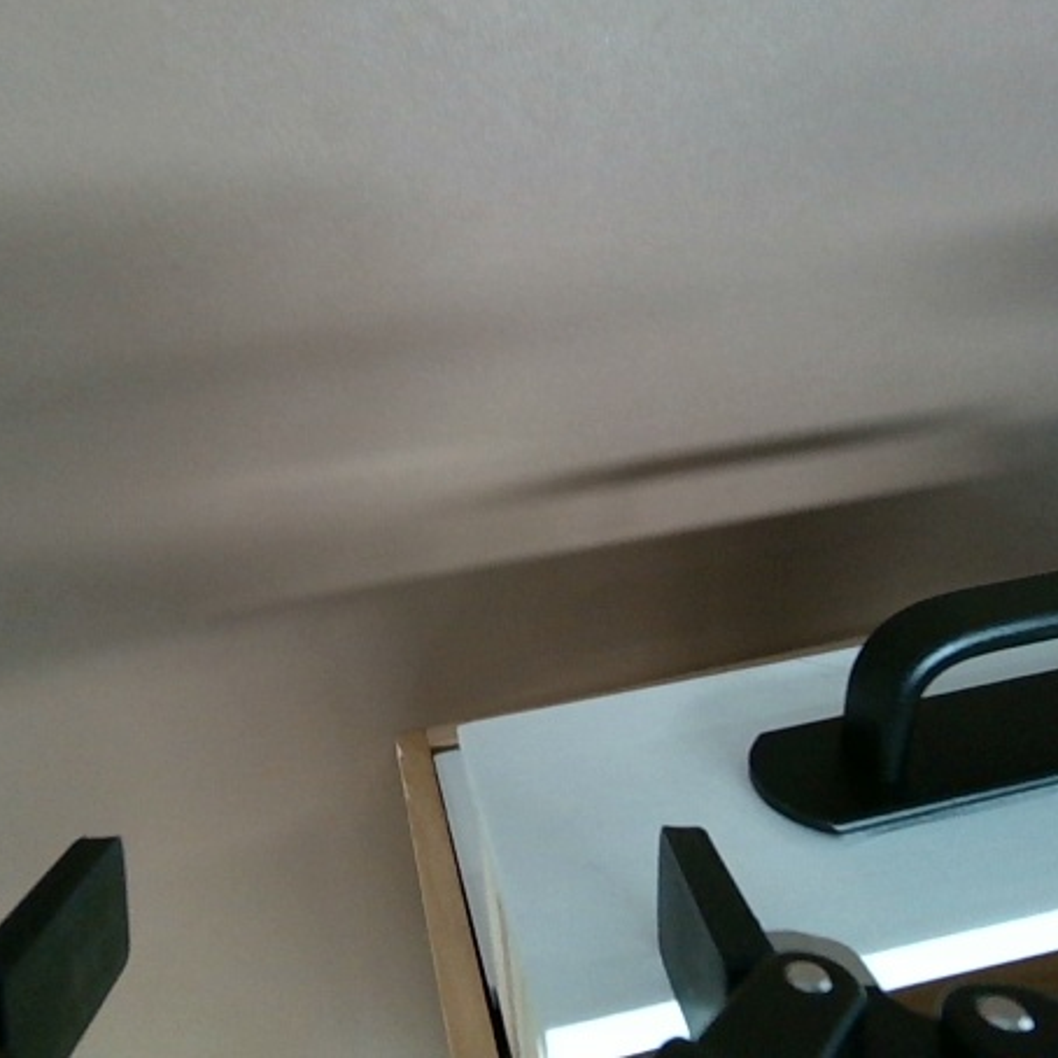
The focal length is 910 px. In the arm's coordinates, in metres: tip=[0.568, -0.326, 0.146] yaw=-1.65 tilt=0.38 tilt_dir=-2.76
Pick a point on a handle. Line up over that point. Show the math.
Handle: at (1010, 683)
Going straight down, the gripper lands at: (340, 509)
Offset right in the picture ~ 0.176 m
Offset up in the picture ~ -0.025 m
Picture right, in the arm's axes = (cos(yaw), sin(yaw)) = (cos(-1.65), sin(-1.65)) = (-0.079, -0.997)
Picture up, in the arm's axes = (-sin(yaw), cos(yaw)) = (0.997, -0.079)
Move = offset right * picture right + offset up * picture up = 0.176 * (-0.079, -0.997) + (-0.025) * (0.997, -0.079) = (-0.039, -0.173) m
Target = tip + move = (0.568, -0.326) + (-0.039, -0.173) = (0.529, -0.499) m
Distance to move = sqrt((-0.039)**2 + (-0.173)**2) = 0.177 m
Already lined up (within 0.02 m)? 0.177 >= 0.02, so no
